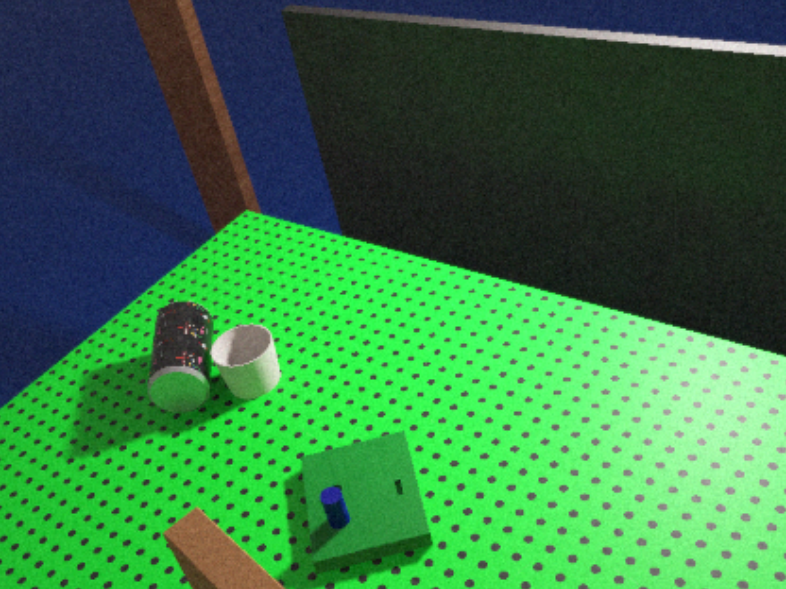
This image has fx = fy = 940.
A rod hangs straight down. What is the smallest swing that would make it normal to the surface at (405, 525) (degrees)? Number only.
0

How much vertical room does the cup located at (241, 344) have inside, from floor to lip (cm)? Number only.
5

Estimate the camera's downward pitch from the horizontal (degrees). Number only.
37

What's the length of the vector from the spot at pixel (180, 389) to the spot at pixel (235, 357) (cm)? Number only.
8

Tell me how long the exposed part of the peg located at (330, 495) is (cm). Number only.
3

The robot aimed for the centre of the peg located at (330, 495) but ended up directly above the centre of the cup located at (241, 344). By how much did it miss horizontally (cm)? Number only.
24

